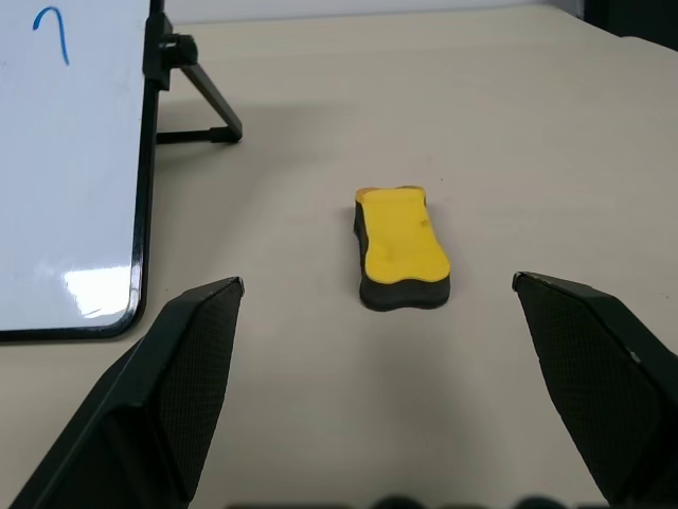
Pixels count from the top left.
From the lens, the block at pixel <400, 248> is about 181 mm away.
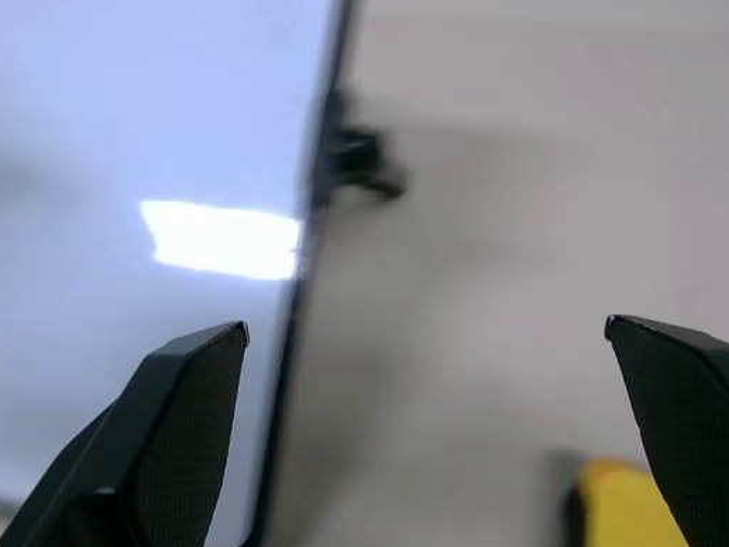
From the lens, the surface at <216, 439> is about 88 mm away.
